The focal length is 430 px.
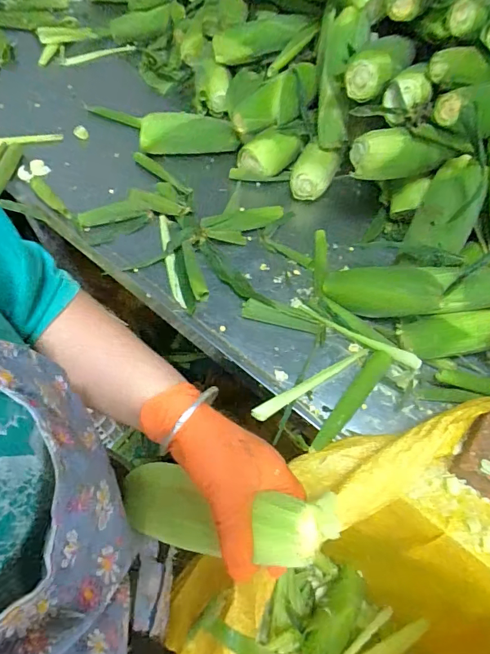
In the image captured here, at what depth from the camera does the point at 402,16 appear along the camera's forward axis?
0.67m

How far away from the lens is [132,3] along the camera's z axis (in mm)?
1169

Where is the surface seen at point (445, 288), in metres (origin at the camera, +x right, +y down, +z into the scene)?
(0.265, -0.050, 0.565)

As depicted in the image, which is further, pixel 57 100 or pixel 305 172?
pixel 57 100

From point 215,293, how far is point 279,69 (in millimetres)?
459

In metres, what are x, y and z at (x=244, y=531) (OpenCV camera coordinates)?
(-0.001, 0.146, 0.306)

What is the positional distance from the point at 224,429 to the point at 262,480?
4.9 cm

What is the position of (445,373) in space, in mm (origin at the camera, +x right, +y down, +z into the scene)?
(267, 62, 568)

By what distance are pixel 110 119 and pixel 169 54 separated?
24.0 centimetres

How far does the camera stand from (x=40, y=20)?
3.655 feet

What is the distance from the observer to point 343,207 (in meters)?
0.79

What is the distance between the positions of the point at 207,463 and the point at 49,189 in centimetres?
67.9

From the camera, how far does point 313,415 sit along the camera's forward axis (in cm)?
57.4

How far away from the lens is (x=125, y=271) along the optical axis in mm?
689

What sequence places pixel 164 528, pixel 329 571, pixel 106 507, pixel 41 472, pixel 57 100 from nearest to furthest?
1. pixel 41 472
2. pixel 106 507
3. pixel 164 528
4. pixel 329 571
5. pixel 57 100

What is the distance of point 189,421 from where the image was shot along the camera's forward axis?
0.33m

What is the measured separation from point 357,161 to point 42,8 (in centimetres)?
110.1

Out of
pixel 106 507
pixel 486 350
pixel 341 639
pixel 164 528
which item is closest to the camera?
pixel 106 507

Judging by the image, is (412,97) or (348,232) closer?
(412,97)

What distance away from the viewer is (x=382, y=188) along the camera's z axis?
2.454 feet

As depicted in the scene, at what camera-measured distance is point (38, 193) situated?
789 mm

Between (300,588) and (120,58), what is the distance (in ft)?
3.99
